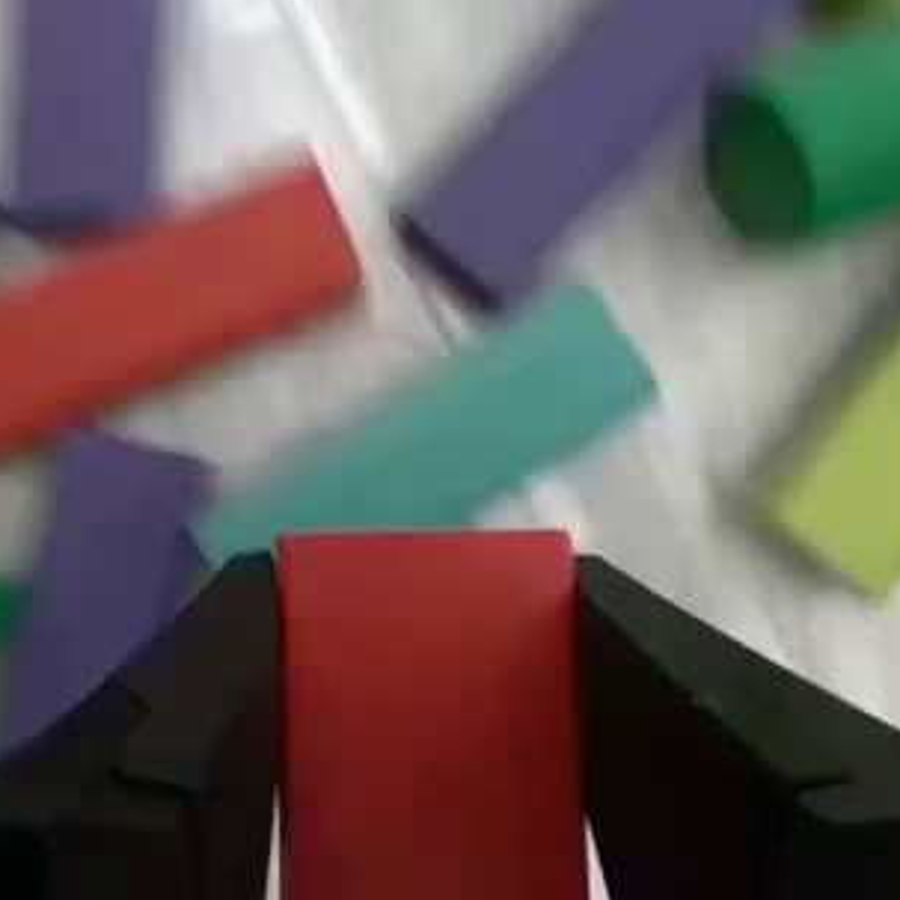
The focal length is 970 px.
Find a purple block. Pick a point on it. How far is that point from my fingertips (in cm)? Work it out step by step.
Where the fingertips would meet: at (413, 603), depth: about 10.9 cm
Purple block: at (678, 22), depth: about 15.9 cm
Forward = object depth - fingertip depth = 15.9 - 10.9 = 5.0 cm
Right of the fingertips: about 4.9 cm
Down from the fingertips: about -8.7 cm
Straight-line distance = sqrt(forward^2 + right^2 + down^2) = sqrt(5.0^2 + 4.9^2 + (-8.7)^2) = 11.2 cm
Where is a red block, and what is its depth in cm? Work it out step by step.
Pixel: (432, 865)
Edges: (284, 755), (578, 752)
Span in pixels = sqrt((578 - 284)^2 + (755 - 752)^2) = 294 px
Real span: about 2.7 cm
Distance from the camera = focal length * real span / span in pixels = 970 * 2.7 / 294 = 8.9 cm
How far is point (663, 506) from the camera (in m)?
0.173
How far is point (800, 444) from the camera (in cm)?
16.5
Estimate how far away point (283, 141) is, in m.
0.176
